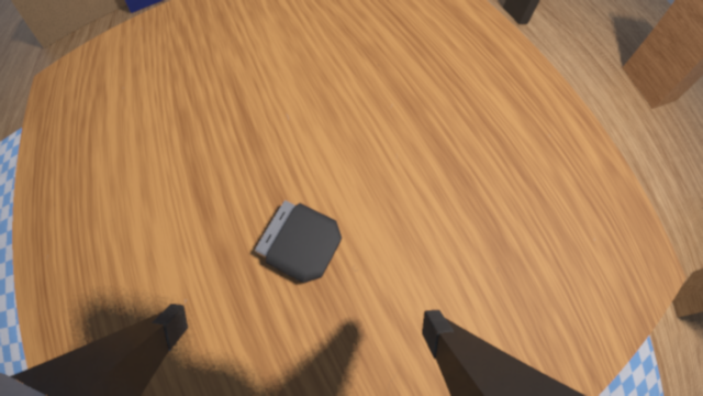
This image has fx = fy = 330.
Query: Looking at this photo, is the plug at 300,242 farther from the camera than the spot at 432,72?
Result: no
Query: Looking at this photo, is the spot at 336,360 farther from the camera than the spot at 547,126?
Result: no
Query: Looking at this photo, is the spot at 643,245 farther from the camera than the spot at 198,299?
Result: yes
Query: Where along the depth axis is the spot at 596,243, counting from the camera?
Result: 6.4 inches
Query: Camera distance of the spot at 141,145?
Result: 6.9 inches
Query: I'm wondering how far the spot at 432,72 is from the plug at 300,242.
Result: 5.7 inches
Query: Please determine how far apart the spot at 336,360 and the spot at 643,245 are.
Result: 8.5 inches
